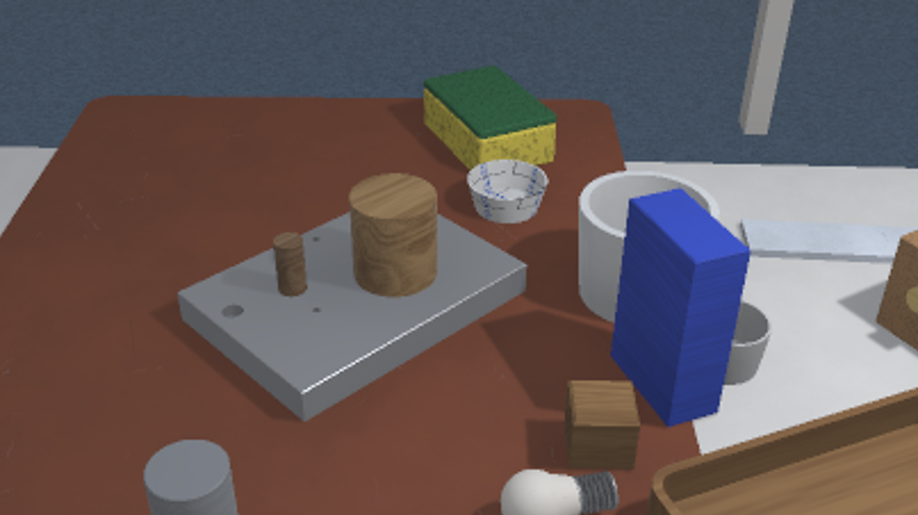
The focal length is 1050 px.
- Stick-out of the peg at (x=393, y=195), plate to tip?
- Approximately 4.9 cm
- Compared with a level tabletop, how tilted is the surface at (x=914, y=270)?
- Approximately 90°
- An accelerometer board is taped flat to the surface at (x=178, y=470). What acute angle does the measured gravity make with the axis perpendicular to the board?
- Approximately 0°
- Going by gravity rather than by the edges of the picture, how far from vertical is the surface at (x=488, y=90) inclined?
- Approximately 90°
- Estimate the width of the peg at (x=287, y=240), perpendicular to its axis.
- Approximately 1.6 cm
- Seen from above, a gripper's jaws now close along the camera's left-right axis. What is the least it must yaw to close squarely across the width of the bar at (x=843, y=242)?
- Approximately 86°
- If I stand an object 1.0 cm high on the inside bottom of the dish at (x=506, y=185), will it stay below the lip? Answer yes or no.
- Yes
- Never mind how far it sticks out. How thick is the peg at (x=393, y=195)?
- Approximately 4.6 cm
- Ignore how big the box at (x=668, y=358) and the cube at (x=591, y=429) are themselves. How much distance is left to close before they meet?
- Approximately 1.8 cm
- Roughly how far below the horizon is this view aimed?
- Approximately 35°
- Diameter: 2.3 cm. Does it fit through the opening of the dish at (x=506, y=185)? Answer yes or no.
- Yes
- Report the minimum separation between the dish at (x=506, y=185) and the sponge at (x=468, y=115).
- Approximately 1.1 cm
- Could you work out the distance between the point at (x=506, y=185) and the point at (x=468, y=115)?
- Approximately 5.5 cm
